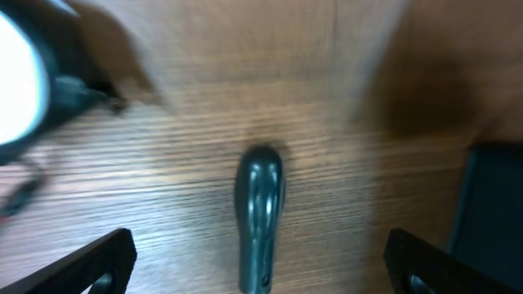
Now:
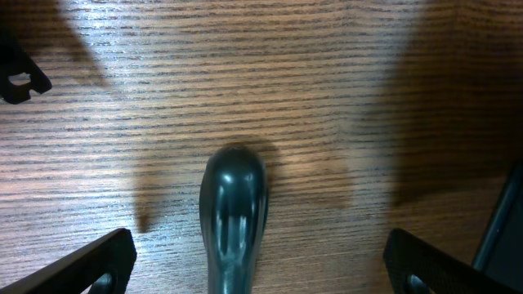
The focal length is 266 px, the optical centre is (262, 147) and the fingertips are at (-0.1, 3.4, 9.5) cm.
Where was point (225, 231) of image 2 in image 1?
[256, 215]
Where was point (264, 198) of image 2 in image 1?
[282, 186]
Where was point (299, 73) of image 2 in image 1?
[302, 90]
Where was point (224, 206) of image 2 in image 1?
[255, 190]
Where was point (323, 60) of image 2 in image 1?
[319, 80]
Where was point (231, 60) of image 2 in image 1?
[253, 82]
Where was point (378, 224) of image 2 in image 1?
[369, 205]
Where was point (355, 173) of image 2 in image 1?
[348, 164]
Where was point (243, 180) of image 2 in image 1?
[269, 170]
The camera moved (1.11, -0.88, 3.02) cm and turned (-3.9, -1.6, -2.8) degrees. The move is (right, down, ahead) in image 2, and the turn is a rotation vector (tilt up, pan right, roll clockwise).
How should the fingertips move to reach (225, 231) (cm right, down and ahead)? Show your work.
Match in image 1: (256, 215)
Lens distortion: small
Without the rotation = (256, 215) rotated by (3.9, 1.6, 2.8) degrees = (261, 196)
Shift in x = 261 - 225 = 36 px
Pixels from centre = 261 - 262 = -1 px
Depth = (focal length * move right - pixels from centre * move ahead) / shift = (266 * 1.11 - (-1) * 3.02) / 36 = (295.26 - (-3.02)) / 36 = 298.28 / 36 = 8.3 cm
Right of the camera = (x - centre x) * depth / focal length = (225 - 262) * 8.3 / 266 = -1.2 cm
Down from the camera = (y - centre y) * depth / focal length = (231 - 147) * 8.3 / 266 = 2.6 cm
From the fingertips = (right, down, depth) - fingertips = (-1.2, 2.6, 8.3) - (-0.1, 3.4, 9.5) = (-1.1, -0.8, -1.2) cm
Between the fingers? maybe
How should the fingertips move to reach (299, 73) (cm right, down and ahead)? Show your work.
Match in image 1: (302, 90)
Lens distortion: small
Without the rotation = (302, 90) rotated by (3.9, 1.6, 2.8) degrees = (314, 73)
Shift in x = 314 - 299 = 15 px
Pixels from centre = 314 - 262 = 52 px
Depth = (focal length * move right - pixels from centre * move ahead) / shift = (266 * 1.11 - 52 * 3.02) / 15 = (295.26 - 157.04) / 15 = 138.22 / 15 = 9.2 cm
Right of the camera = (x - centre x) * depth / focal length = (299 - 262) * 9.2 / 266 = 1.3 cm
Down from the camera = (y - centre y) * depth / focal length = (73 - 147) * 9.2 / 266 = -2.6 cm
From the fingertips = (right, down, depth) - fingertips = (1.3, -2.6, 9.2) - (-0.1, 3.4, 9.5) = (1.4, -6.0, -0.3) cm
Between the fingers? no
